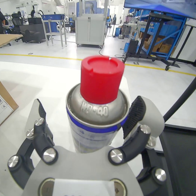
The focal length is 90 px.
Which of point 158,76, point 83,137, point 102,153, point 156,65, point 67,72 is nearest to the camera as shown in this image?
point 102,153

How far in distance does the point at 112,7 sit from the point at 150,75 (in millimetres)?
5122

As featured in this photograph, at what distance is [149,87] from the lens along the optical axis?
1.427m

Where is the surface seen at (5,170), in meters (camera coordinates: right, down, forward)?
(-0.182, 0.147, 0.141)

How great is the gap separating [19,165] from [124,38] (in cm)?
522.1

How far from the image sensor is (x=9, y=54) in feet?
7.123

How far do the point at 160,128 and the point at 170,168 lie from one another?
0.442 meters

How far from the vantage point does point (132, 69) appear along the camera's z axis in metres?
1.889

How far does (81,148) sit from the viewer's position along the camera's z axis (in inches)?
4.41

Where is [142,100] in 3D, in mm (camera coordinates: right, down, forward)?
(44, 3, 94)

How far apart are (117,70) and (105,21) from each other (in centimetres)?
309.2

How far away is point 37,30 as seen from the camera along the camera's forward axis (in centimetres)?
288.3

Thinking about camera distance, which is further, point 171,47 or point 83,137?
point 171,47

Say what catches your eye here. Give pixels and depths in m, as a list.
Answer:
- upright red-capped silver spray can [101,81]: 0.061 m

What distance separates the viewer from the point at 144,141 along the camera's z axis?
70mm

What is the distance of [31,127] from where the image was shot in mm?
74

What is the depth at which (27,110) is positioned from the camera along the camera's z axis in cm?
24.4

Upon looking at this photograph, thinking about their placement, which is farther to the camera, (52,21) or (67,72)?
(52,21)
